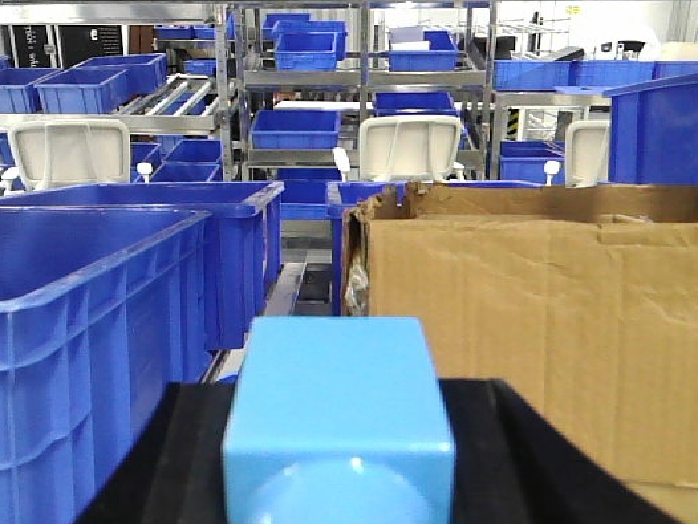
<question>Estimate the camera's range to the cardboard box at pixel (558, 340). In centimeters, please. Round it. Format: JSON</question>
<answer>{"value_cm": 39}</answer>
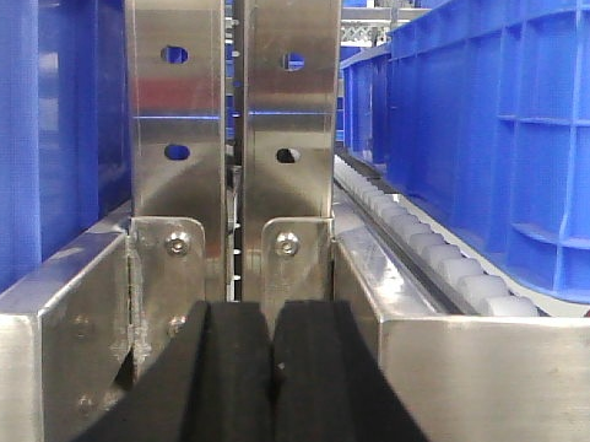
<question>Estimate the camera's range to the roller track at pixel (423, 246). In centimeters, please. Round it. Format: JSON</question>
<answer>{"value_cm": 48}</answer>
